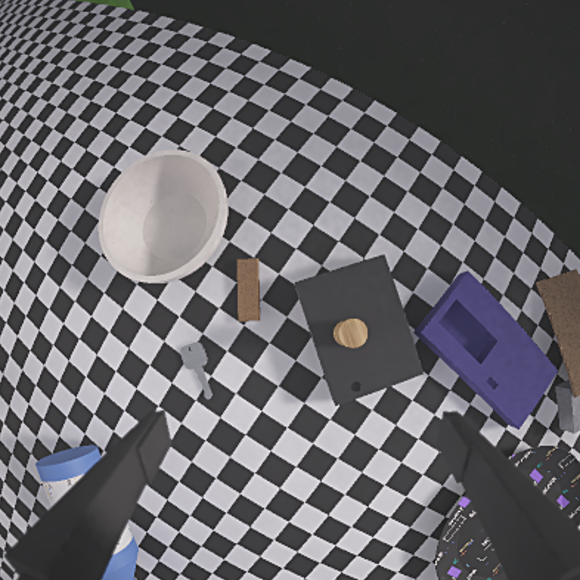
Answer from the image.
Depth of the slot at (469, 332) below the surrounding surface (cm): 1.5
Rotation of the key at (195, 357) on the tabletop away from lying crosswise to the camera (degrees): 71
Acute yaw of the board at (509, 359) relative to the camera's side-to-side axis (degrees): 42
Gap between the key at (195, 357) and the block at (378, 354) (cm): 9.2
